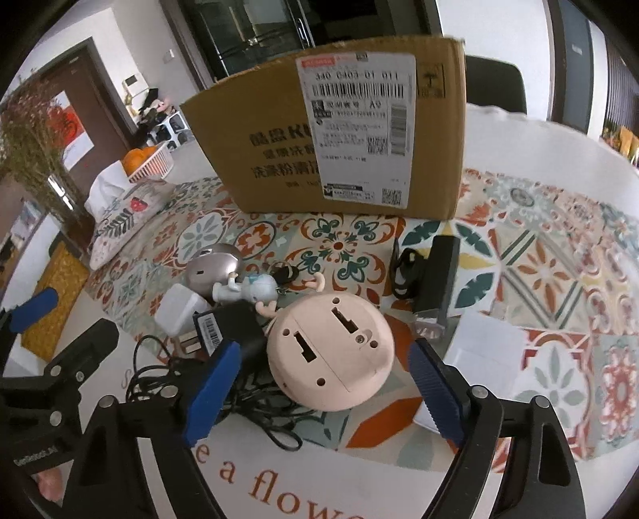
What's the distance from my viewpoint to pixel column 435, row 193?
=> ~167 millimetres
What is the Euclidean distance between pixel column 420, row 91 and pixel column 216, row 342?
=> ~193 millimetres
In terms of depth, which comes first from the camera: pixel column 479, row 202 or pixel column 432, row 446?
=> pixel column 432, row 446
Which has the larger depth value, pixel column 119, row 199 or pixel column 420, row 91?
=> pixel column 119, row 199
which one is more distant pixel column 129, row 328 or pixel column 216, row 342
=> pixel column 129, row 328
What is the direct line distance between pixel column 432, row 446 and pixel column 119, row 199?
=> ~555 millimetres
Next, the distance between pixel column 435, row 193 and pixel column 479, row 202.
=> ~74 millimetres
